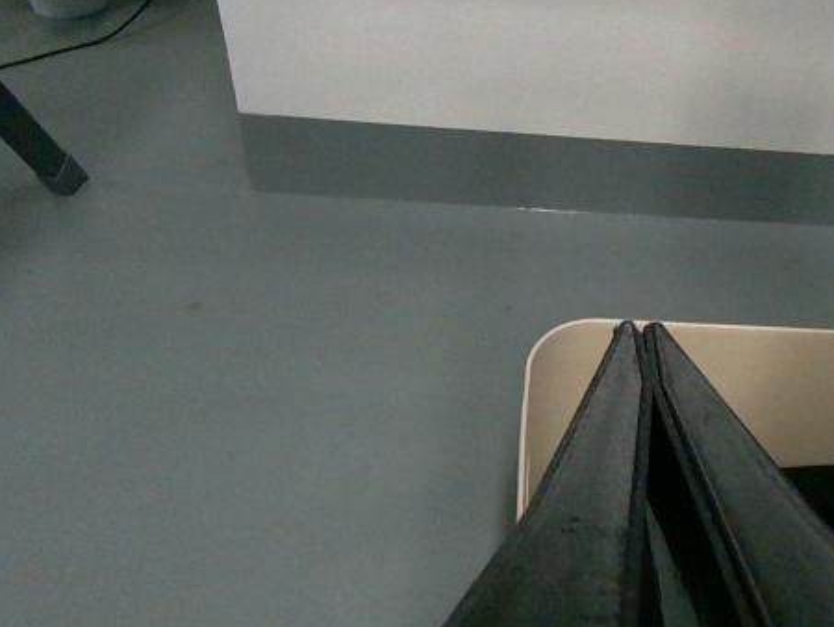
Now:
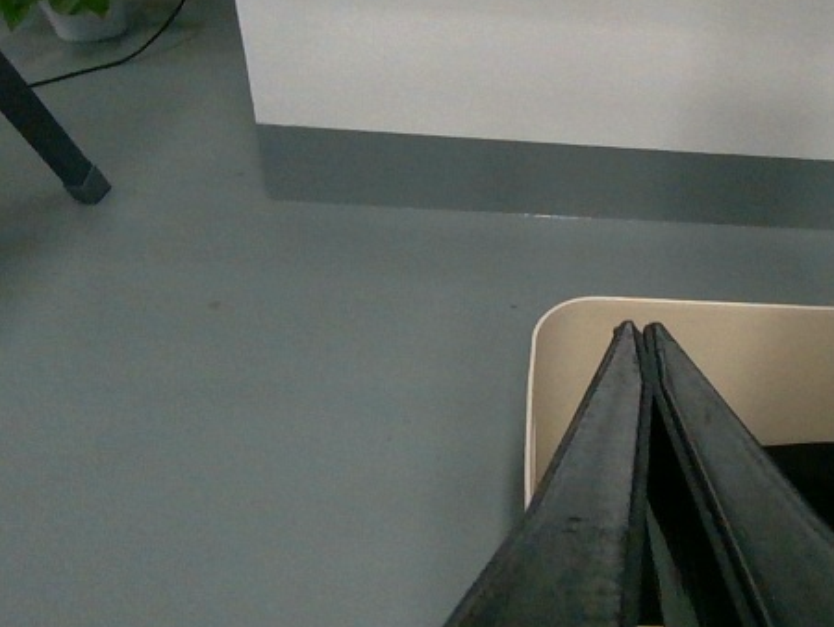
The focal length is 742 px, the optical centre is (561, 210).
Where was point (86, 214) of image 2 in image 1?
[61, 206]
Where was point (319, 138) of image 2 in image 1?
[305, 128]
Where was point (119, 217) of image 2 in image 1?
[96, 210]
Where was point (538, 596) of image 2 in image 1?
on the gripper
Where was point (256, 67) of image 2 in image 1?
[237, 54]
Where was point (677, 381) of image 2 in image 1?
on the gripper
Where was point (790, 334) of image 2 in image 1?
[801, 359]
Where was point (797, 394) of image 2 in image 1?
[807, 418]
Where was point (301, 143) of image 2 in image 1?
[285, 134]
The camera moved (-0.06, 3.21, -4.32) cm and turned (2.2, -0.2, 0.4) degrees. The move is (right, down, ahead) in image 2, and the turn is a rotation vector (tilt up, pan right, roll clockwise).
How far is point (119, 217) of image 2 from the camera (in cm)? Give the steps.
In image 1: (96, 210)
Lens distortion: small
Without the rotation = (96, 210) rotated by (-2.2, 0.2, -0.4) degrees = (99, 242)
Parallax in y = 242 - 217 = 25 px
Pixels from centre = 242 - 210 = 32 px
Depth = (focal length · move down - pixels from centre · move ahead) / parallax = (742 · 3.21 - 32 · (-4.32)) / 25 = (2381.82 - (-138.24)) / 25 = 2520.06 / 25 = 100.8 cm
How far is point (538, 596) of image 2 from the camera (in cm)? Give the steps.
In image 1: it moves with the camera, so can't triangulate
Depth by eye ≈ 5.7 cm
